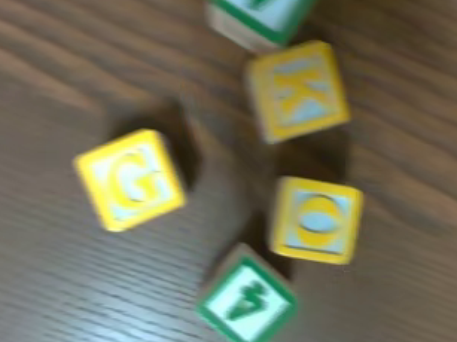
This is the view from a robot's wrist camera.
* **the yellow block near (127, 170) real width (centimeters):** 3.2
* **depth to the yellow block near (127, 170) (centimeters):** 17.5
